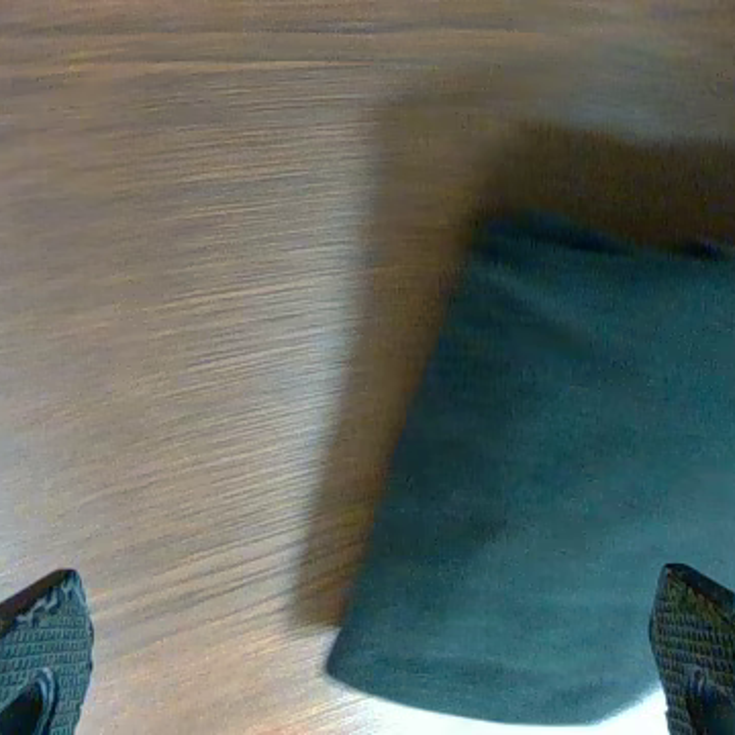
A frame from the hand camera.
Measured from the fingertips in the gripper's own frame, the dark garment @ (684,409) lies 4.5 inches to the right, 1.9 inches down and 5.6 inches forward.
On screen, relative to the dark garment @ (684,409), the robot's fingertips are lower.
